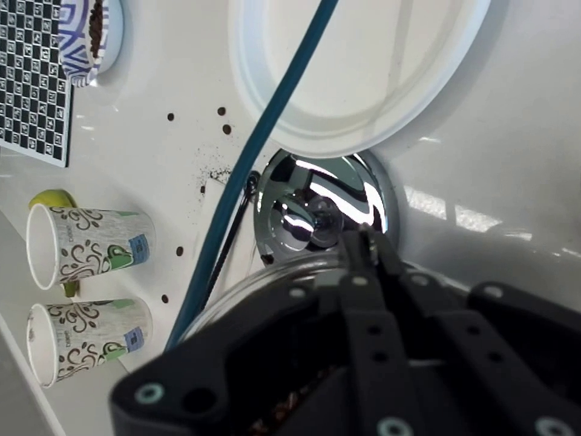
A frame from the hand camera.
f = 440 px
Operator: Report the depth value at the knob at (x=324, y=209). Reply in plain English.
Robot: Relative to the camera, the knob at (x=324, y=209) sits at a depth of 31.8 cm.
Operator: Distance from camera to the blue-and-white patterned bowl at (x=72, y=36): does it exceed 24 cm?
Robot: yes
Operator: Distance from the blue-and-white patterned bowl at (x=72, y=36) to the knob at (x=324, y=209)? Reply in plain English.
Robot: The knob at (x=324, y=209) and the blue-and-white patterned bowl at (x=72, y=36) are 48.1 cm apart.
